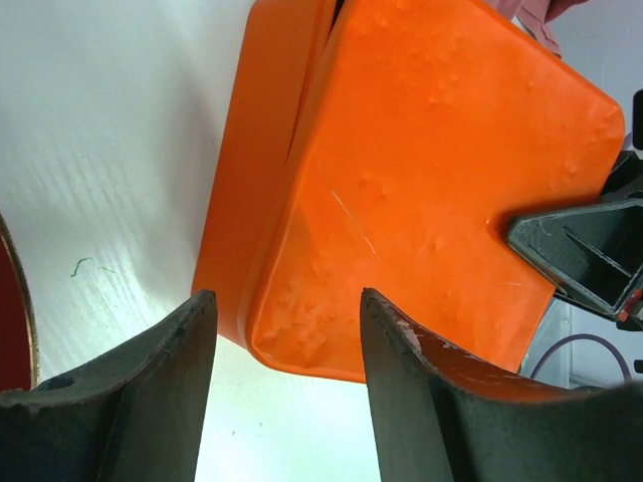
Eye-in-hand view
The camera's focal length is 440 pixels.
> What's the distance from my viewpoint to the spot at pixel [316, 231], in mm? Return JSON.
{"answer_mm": 184}
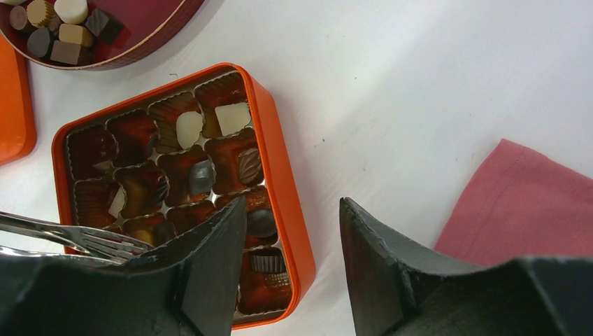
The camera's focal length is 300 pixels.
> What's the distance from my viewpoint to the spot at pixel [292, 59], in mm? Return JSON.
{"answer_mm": 266}
